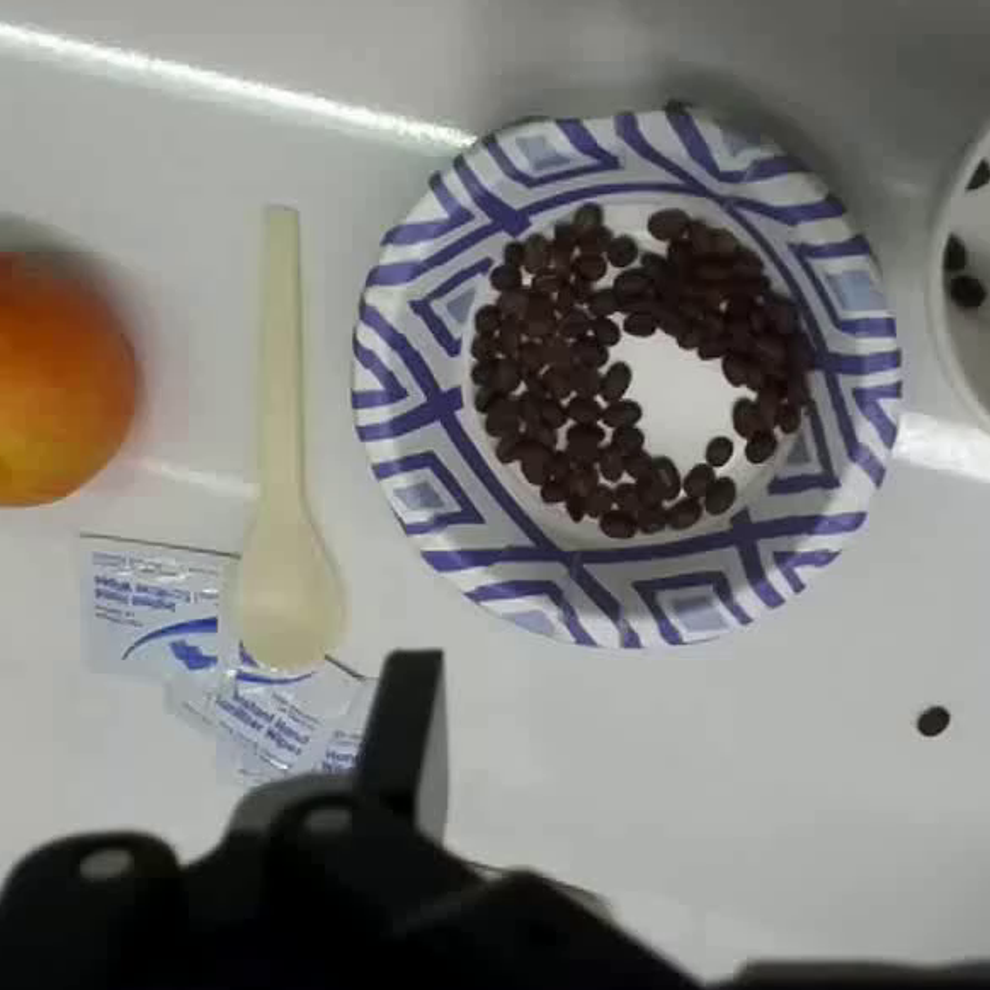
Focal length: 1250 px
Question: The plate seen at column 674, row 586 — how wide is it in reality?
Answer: 0.150 m

